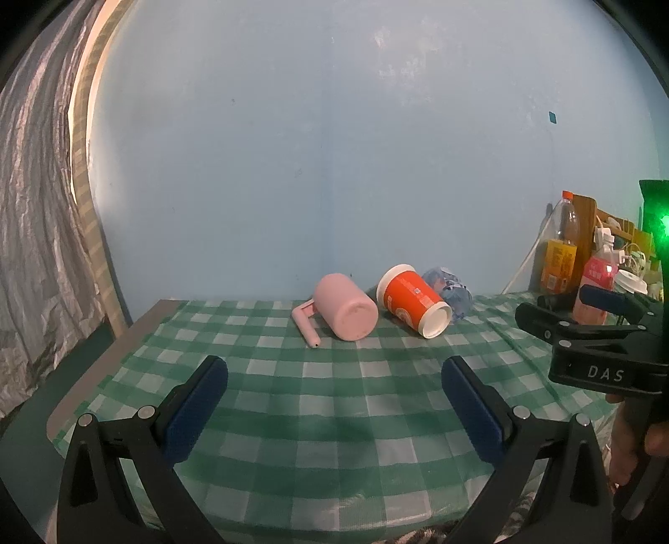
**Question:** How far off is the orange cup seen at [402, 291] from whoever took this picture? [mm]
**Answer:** 388

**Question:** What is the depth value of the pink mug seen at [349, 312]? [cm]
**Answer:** 34.6

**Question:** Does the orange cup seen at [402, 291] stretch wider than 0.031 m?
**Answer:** Yes.

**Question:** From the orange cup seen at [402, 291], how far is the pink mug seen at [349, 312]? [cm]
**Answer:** 9.9

